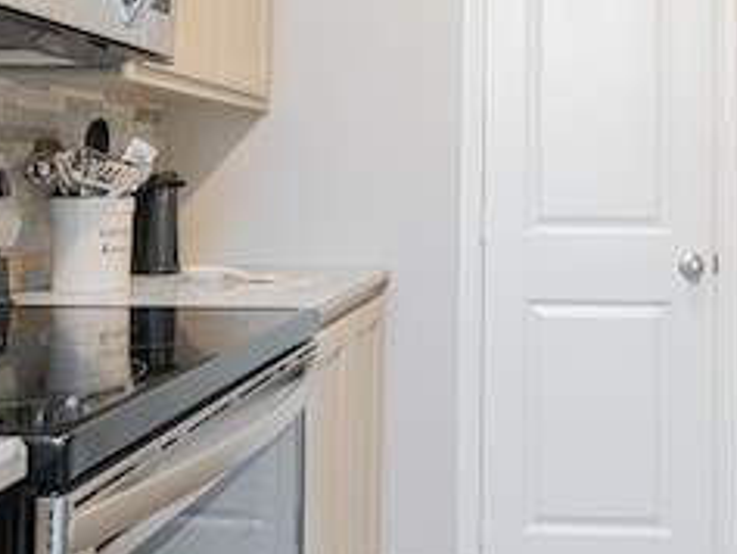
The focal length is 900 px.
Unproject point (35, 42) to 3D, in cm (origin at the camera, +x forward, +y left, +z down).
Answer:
(147, 50, -37)

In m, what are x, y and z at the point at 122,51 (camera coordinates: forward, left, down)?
(1.59, 0.40, -0.39)

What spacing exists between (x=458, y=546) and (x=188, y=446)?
1.51 m

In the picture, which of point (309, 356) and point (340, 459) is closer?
point (309, 356)

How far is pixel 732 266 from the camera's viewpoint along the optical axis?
2250mm

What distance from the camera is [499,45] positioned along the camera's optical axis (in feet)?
7.65

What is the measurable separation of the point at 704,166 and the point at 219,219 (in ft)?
4.33

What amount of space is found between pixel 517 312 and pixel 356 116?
2.26 feet

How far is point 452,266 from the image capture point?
2436mm

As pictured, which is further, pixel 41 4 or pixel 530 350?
pixel 530 350

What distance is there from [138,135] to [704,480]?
1.74 meters

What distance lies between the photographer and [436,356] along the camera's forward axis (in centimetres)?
247

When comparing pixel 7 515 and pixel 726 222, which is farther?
pixel 726 222

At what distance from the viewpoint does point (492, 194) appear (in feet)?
7.83

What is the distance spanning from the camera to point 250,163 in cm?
253

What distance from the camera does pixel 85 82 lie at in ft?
6.20

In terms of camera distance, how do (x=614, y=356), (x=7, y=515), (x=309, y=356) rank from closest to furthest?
(x=7, y=515), (x=309, y=356), (x=614, y=356)

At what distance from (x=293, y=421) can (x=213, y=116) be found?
48.1 inches

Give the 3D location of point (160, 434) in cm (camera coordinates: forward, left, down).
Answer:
(108, 21, 16)

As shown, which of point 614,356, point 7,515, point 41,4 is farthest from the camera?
point 614,356

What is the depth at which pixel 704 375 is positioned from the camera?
2306mm

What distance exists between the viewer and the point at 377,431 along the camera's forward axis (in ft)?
7.97

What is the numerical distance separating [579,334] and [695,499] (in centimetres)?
52
